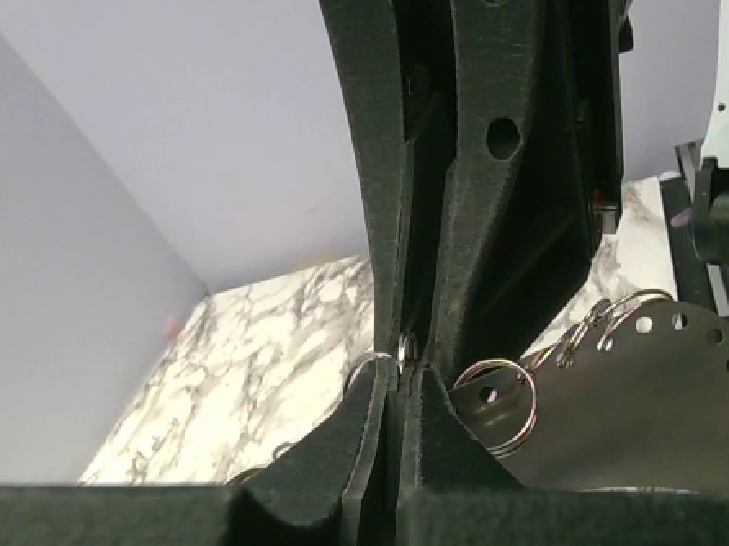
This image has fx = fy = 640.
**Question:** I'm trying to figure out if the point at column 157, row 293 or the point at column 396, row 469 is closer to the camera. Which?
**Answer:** the point at column 396, row 469

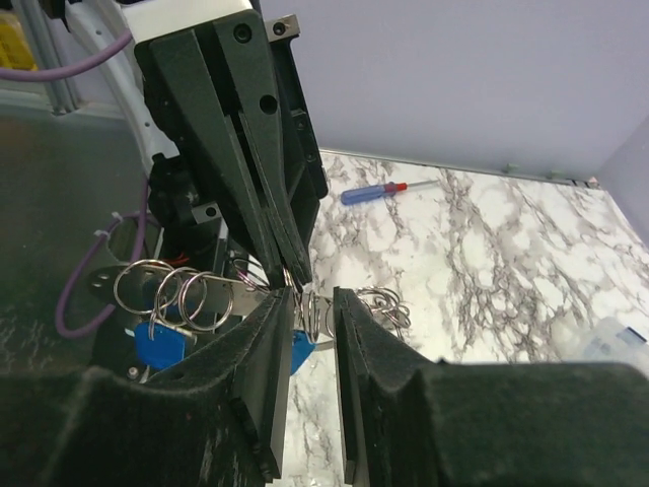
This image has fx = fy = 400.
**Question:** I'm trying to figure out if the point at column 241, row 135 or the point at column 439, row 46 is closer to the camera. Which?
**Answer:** the point at column 241, row 135

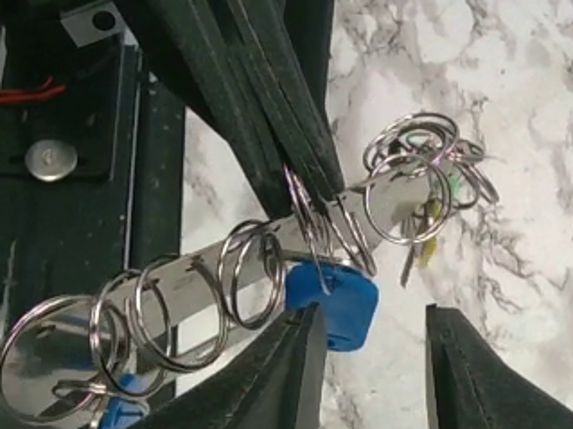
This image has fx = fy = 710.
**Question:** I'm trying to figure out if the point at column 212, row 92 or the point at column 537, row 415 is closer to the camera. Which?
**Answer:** the point at column 537, row 415

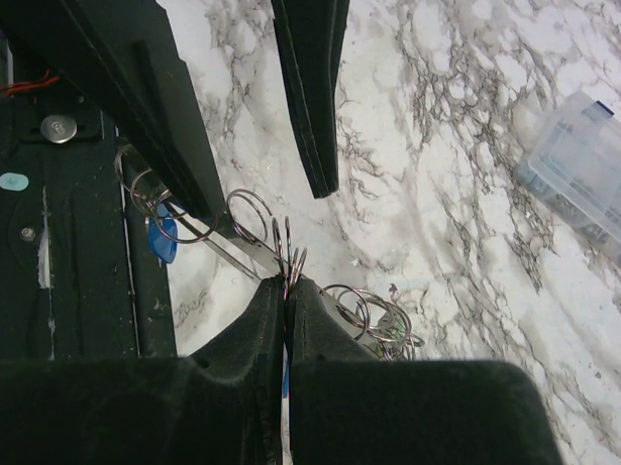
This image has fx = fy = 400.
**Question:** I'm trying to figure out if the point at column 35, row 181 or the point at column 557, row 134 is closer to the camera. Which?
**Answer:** the point at column 35, row 181

